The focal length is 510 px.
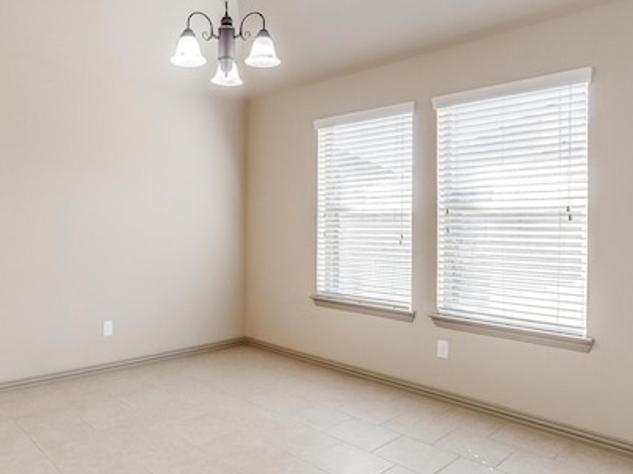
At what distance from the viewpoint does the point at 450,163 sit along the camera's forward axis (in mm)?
3761

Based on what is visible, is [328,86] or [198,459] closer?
[198,459]

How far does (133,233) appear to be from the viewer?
429 cm

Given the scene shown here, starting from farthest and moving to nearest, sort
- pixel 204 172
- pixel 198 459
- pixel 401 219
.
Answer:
pixel 204 172 → pixel 401 219 → pixel 198 459

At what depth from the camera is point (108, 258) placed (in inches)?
162

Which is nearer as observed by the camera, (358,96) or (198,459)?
(198,459)

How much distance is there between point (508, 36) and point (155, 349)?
3695mm

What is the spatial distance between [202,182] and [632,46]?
337 cm

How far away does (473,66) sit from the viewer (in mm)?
3625

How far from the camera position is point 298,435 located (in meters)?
3.08

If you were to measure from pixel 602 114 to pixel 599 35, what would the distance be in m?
0.46

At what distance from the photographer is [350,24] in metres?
3.71

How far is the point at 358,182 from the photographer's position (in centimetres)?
432

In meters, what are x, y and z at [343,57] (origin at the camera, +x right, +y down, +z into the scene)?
(0.20, -1.43, 4.07)

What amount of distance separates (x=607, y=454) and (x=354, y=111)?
2.84m

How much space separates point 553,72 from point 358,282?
2052mm

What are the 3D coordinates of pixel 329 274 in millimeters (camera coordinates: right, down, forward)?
(98, 330, 4585)

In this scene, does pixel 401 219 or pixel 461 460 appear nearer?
pixel 461 460

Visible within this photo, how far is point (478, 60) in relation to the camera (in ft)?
11.8

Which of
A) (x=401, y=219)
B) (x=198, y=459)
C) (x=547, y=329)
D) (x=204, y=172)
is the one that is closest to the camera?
(x=198, y=459)

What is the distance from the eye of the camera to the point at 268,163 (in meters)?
5.00

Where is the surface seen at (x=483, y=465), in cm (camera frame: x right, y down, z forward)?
(86, 120, 285)

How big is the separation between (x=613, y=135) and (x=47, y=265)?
3.88 m
